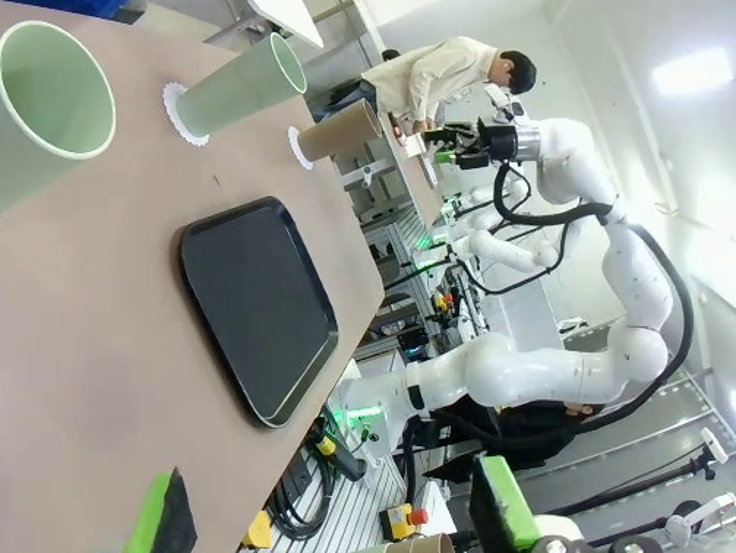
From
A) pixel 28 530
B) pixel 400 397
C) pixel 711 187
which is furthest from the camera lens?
pixel 711 187

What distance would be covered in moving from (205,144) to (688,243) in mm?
4289

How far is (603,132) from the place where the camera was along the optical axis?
15.346ft

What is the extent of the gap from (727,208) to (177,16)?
141.05 inches

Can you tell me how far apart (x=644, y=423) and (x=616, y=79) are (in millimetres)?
2963

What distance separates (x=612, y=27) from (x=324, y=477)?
13.662 ft

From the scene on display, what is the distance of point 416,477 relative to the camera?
1.355 metres

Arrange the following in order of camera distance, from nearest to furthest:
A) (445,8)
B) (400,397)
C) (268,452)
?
(268,452) → (400,397) → (445,8)

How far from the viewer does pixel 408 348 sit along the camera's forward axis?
2732 millimetres

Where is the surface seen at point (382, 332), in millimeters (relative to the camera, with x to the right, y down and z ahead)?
(83, 316, 2972)

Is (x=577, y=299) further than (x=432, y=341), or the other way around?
(x=577, y=299)

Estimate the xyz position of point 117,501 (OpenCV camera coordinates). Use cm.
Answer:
(-19.3, 17.3, 35.3)

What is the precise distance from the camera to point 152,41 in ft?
2.058

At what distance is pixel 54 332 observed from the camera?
1.172 ft

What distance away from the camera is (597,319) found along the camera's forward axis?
17.564ft

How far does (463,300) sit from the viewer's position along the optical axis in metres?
2.978

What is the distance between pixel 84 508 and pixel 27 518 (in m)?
0.053

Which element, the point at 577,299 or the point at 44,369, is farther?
the point at 577,299

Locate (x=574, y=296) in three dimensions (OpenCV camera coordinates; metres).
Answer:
(2.174, 0.194, 5.308)

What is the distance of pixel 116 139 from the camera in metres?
0.501

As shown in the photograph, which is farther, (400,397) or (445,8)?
(445,8)

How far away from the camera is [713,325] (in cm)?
390.7

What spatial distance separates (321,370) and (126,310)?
1.194 ft
